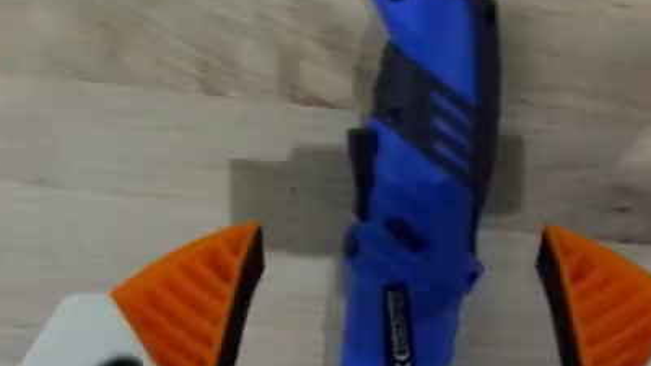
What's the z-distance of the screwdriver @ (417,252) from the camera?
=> 8.7 in
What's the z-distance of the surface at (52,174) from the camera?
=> 10.5 in
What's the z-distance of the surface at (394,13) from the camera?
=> 8.1 in
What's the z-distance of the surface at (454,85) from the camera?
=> 8.1 in
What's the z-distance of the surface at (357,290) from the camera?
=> 9.2 in
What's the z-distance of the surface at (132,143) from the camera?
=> 10.3 in
